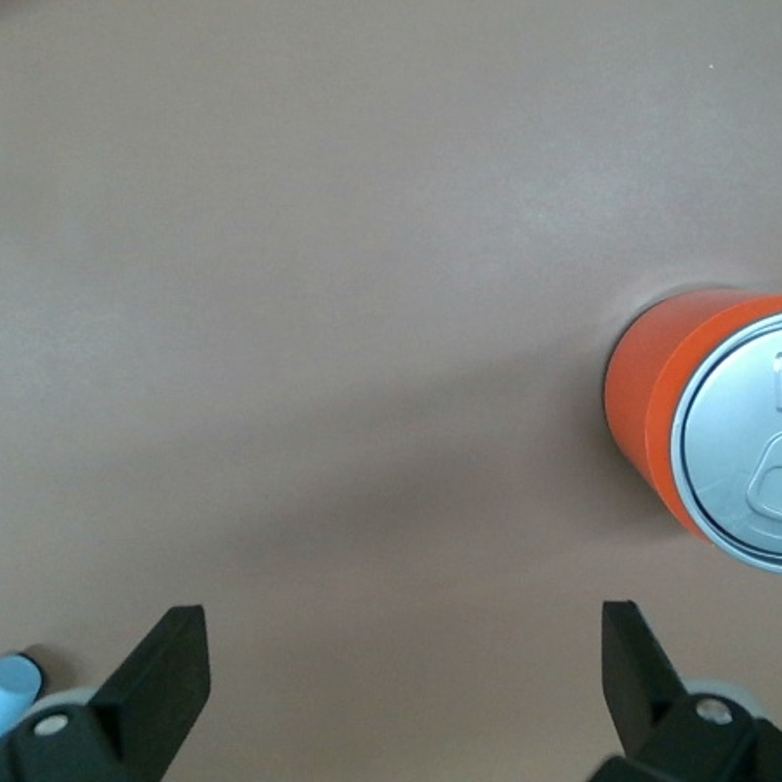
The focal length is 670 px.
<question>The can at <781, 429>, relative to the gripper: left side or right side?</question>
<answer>right</answer>
